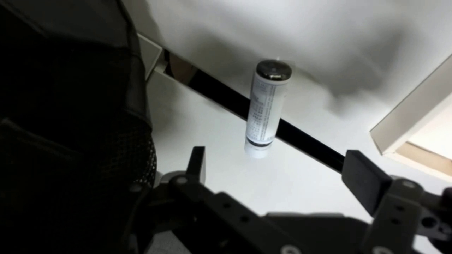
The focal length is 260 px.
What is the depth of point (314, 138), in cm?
22.6
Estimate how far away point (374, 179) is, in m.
0.128
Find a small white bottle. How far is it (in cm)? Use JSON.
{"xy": [273, 71], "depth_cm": 17.2}
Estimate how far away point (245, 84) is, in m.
0.194
